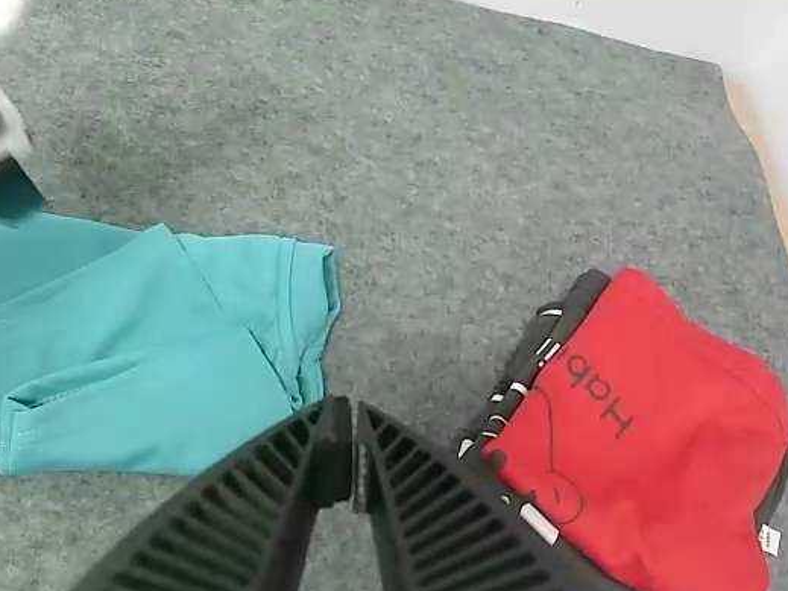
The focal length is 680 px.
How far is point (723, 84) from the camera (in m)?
0.625
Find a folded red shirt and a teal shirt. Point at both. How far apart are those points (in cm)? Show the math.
Folded red shirt: at (643, 444), depth ≈ 36.3 cm
Teal shirt: at (125, 336), depth ≈ 33.0 cm
Offset in the image plane ≈ 26.8 cm
Depth offset = 36.3 − 33.0 = 3.3 cm
Total distance = √(offset in the image plane² + depth offset²) = √(26.8² + 3.3²) = 27.0 cm
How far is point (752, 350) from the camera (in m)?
0.486
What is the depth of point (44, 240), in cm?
34.0
